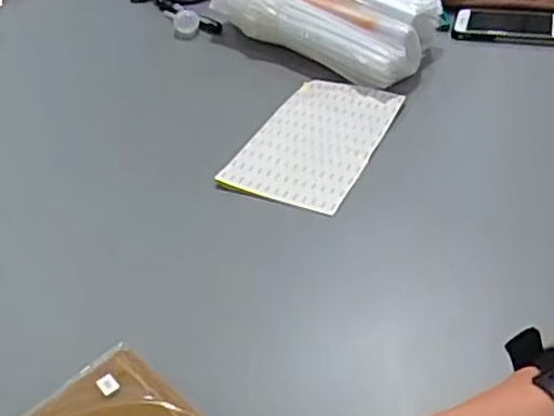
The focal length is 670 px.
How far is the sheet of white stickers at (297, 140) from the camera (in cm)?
70.7
